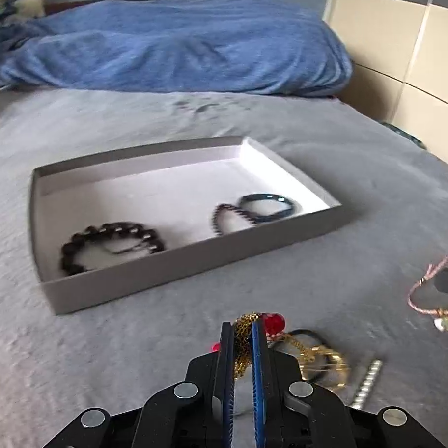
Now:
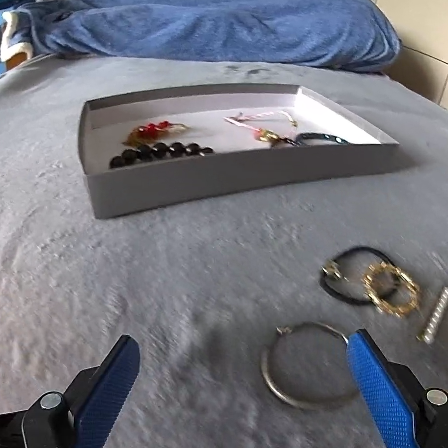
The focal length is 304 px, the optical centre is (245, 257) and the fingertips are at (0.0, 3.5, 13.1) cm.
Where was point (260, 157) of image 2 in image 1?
[201, 247]
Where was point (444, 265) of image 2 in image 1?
[377, 332]
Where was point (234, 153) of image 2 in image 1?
[176, 248]
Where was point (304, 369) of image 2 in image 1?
out of view
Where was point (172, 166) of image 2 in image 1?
[118, 268]
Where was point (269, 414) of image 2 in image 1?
out of view
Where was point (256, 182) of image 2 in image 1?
[198, 268]
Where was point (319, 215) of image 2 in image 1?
[257, 297]
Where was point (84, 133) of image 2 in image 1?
[34, 214]
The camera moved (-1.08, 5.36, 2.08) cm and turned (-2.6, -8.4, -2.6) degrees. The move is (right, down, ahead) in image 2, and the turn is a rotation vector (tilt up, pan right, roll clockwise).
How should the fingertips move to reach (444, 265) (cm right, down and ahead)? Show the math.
Same point in image 1: (377, 332)
Lens distortion: too large to triangulate
Estimated depth ≈ 19.8 cm
Right of the camera ≈ 15.5 cm
Down from the camera ≈ 0.5 cm
Offset = (right, down, depth) - fingertips = (15.5, 0.5, 19.8) - (0.0, 3.5, 13.1) = (15.5, -3.0, 6.7) cm
Would closing now pinch that exact spot? no
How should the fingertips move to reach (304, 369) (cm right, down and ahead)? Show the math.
Same point in image 1: out of view, so can't triangulate
Estimated depth ≈ 13.3 cm
Right of the camera ≈ 2.8 cm
Down from the camera ≈ 5.2 cm
Offset = (right, down, depth) - fingertips = (2.8, 5.2, 13.3) - (0.0, 3.5, 13.1) = (2.8, 1.7, 0.2) cm
Would closing now pinch that exact spot? maybe
